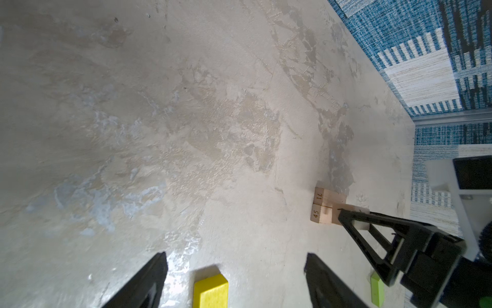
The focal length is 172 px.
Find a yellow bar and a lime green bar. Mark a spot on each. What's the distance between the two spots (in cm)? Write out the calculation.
Yellow bar: at (211, 290), depth ≈ 15.9 cm
Lime green bar: at (377, 292), depth ≈ 38.7 cm
Difference across the image ≈ 38.5 cm
Depth difference = 38.7 − 15.9 = 22.8 cm
Straight-line distance = √(difference across the image² + depth difference²) = √(38.5² + 22.8²) = 44.7 cm
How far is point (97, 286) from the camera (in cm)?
12.5
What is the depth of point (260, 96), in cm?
21.2
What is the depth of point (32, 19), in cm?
10.8
